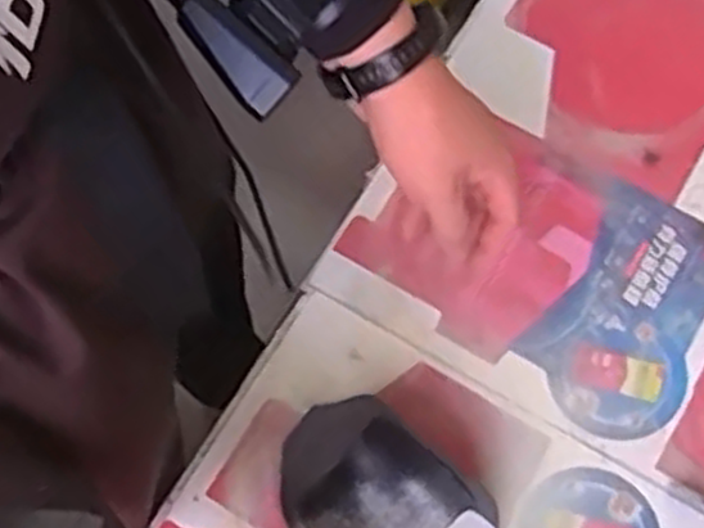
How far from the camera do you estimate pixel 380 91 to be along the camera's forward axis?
51.2 centimetres

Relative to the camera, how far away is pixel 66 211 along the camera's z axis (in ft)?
1.365

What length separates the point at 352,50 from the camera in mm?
512

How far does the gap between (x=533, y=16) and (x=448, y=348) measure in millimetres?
284

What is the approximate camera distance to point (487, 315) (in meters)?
0.681

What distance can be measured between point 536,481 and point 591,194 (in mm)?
215

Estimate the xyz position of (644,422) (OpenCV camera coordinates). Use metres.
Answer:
(0.199, 0.109, 0.657)

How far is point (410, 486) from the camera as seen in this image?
618 mm

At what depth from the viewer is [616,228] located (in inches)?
27.81

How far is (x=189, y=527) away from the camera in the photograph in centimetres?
62.9

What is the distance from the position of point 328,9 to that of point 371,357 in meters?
0.269

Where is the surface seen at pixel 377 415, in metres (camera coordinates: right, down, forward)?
(0.016, 0.100, 0.627)

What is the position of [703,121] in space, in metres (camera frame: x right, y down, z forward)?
(0.262, -0.105, 0.733)

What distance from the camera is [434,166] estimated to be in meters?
0.517

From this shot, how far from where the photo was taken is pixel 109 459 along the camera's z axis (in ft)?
1.701

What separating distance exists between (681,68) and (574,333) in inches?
9.03
